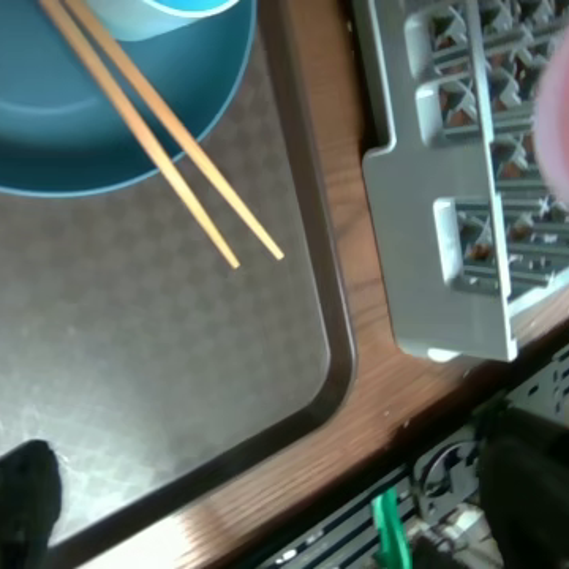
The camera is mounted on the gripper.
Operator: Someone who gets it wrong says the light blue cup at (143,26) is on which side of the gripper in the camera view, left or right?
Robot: right
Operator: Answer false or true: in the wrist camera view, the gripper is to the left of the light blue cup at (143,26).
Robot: false
